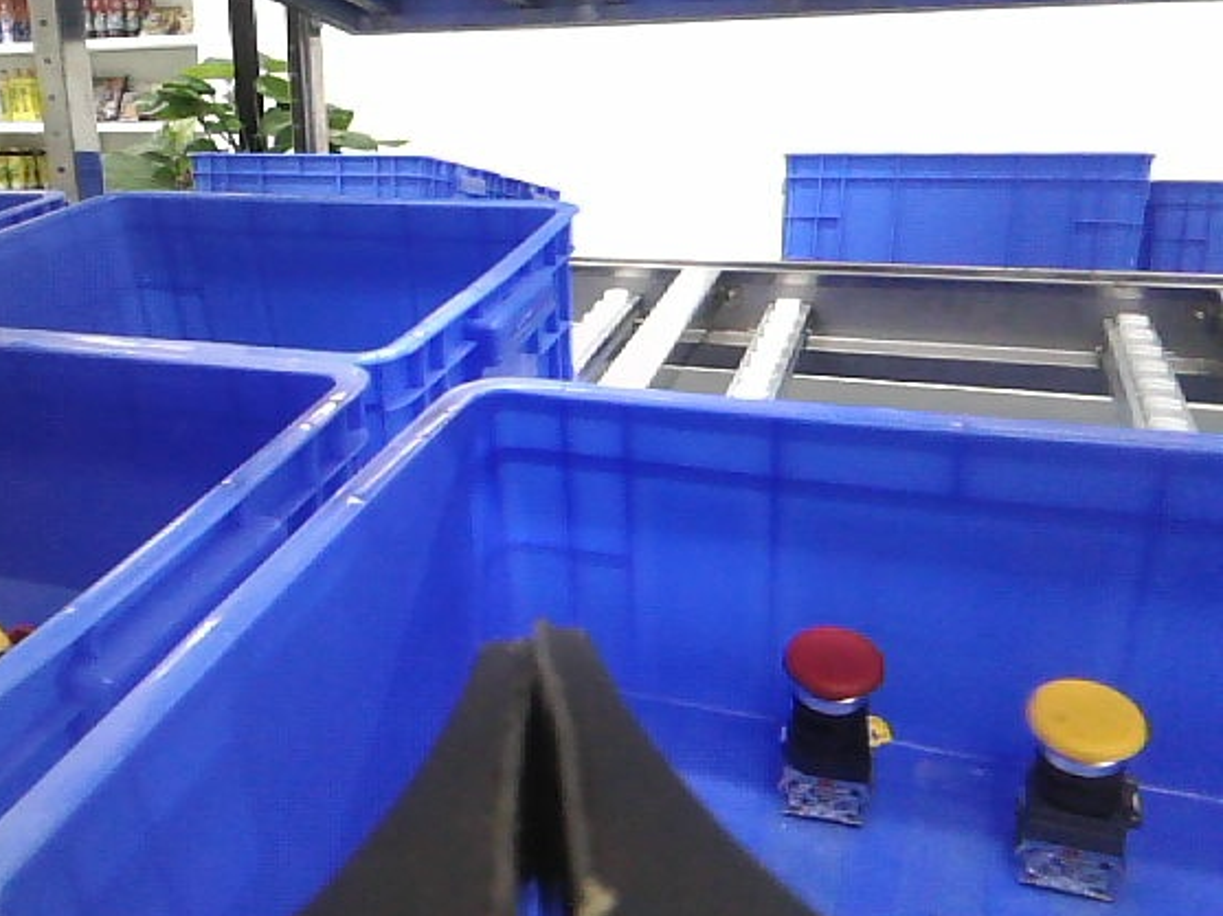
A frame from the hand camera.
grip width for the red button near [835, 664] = 0.038m
